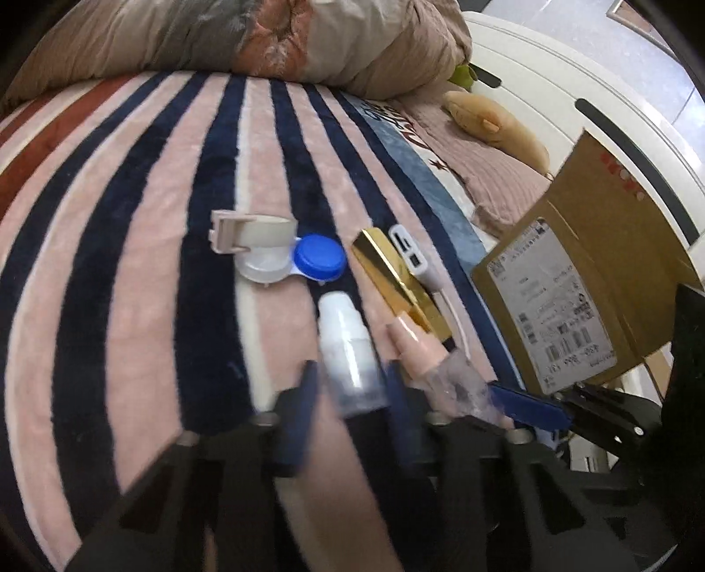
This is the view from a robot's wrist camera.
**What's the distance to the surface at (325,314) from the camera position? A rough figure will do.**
approximately 14 centimetres

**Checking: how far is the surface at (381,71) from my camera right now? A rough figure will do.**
approximately 40 centimetres

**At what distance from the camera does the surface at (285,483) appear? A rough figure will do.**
approximately 9 centimetres

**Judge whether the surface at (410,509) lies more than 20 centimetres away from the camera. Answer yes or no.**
no

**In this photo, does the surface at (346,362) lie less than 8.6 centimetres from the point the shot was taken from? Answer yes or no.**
no

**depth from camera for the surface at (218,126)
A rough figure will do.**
approximately 20 centimetres

